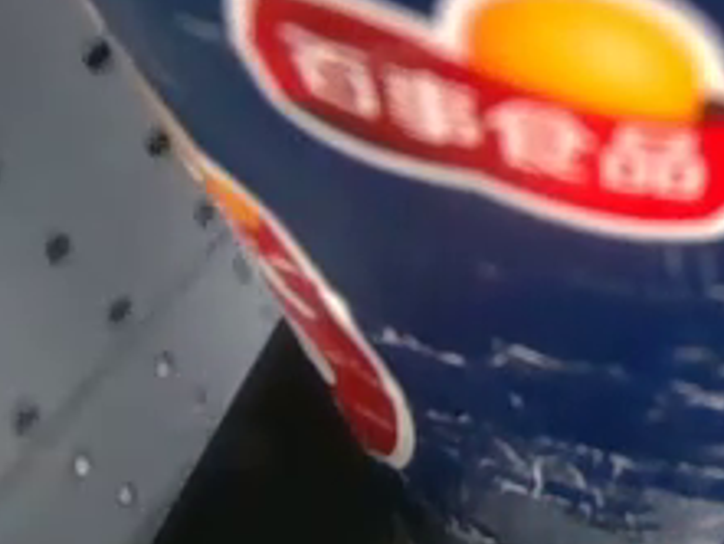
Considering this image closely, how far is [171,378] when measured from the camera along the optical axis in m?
0.242

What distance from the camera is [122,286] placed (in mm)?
214

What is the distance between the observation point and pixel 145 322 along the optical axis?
0.737 feet

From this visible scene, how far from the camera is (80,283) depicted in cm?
20.4

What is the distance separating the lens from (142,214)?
207mm

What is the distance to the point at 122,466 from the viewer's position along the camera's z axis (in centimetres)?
24.5

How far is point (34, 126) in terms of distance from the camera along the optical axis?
0.575 feet
